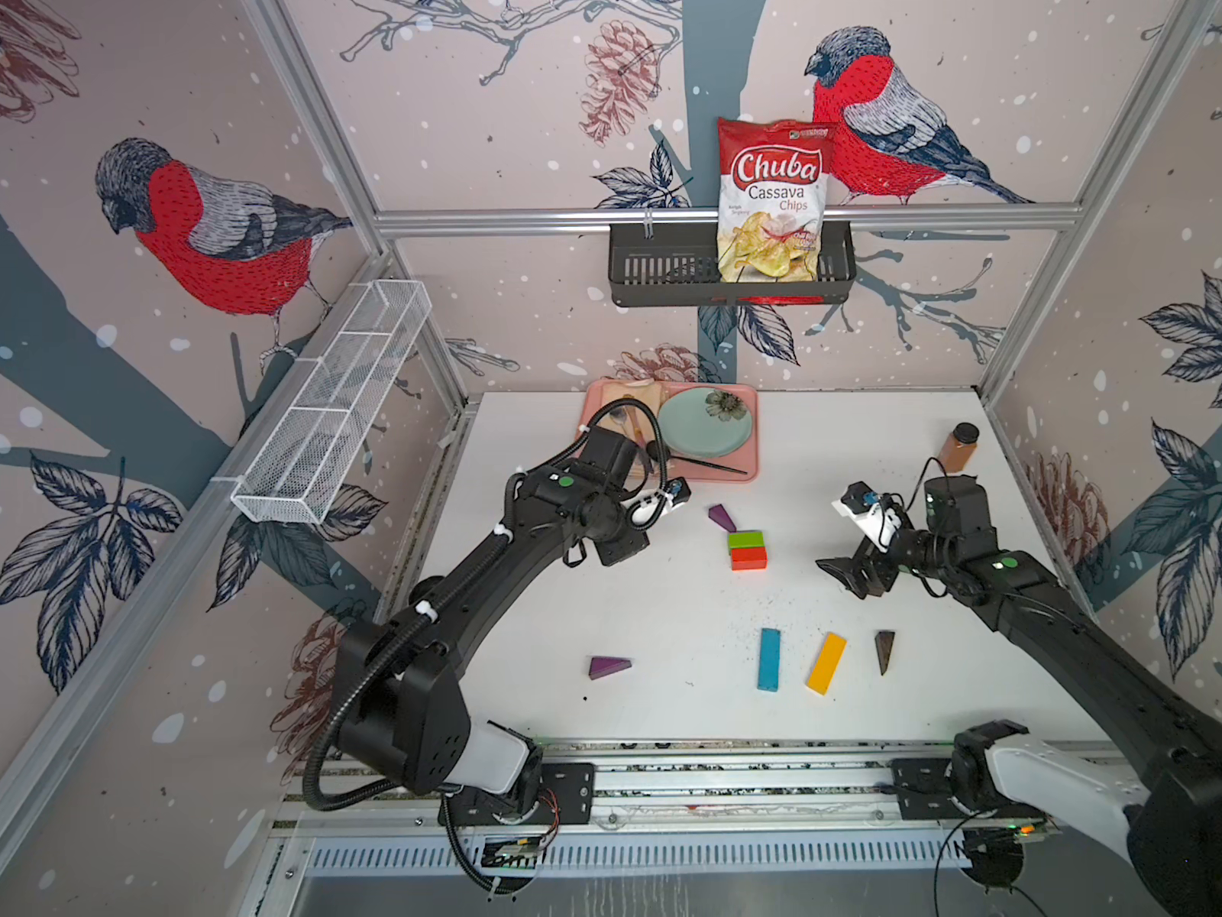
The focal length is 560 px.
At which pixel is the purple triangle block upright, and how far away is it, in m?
(717, 513), 1.007 m
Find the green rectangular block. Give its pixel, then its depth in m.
(735, 539), 0.983 m
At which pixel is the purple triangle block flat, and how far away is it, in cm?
(600, 667), 83.6 cm
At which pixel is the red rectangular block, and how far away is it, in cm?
(755, 558), 93.9 cm
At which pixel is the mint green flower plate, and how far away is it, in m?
(705, 422), 1.165 m
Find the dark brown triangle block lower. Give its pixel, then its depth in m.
(884, 639), 0.859 m
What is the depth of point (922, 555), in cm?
67.9
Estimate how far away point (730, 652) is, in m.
0.882
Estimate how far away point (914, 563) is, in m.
0.687
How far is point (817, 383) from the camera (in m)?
1.257
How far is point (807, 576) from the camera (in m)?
0.954
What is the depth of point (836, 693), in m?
0.836
